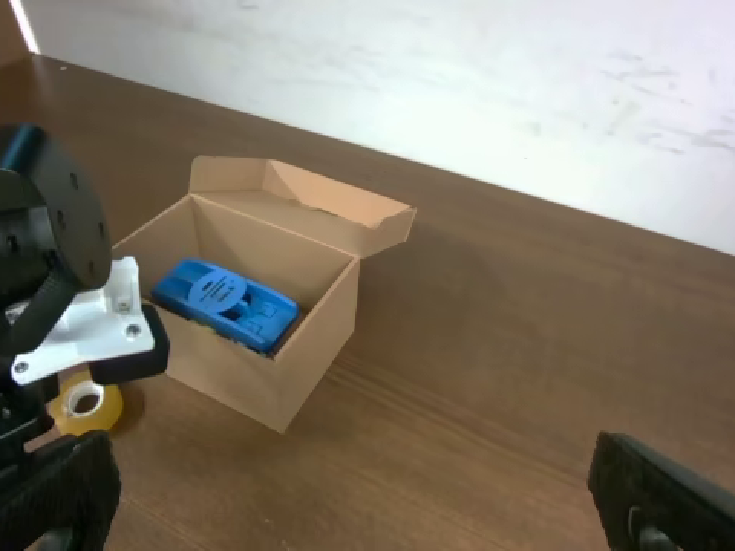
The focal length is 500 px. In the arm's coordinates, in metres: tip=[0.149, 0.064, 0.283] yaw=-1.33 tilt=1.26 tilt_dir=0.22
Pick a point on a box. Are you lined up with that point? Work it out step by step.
Box: at (273, 221)
Spot straight below the gripper: below the picture
Offset right in the picture ~ -0.073 m
Offset up in the picture ~ 0.346 m
Picture right, in the arm's axes = (cos(yaw), sin(yaw)) = (cos(-1.33), sin(-1.33)) = (0.238, -0.971)
Picture up, in the arm's axes = (-sin(yaw), cos(yaw)) = (0.971, 0.238)
Move = offset right * picture right + offset up * picture up = -0.073 * (0.238, -0.971) + 0.346 * (0.971, 0.238) = (0.319, 0.153) m
Goal = tip + move = (0.149, 0.064) + (0.319, 0.153) = (0.468, 0.217) m
Distance to move = sqrt(0.319**2 + 0.153**2) = 0.354 m
Lined up (within 0.02 m)? 0.354 >= 0.02, so no
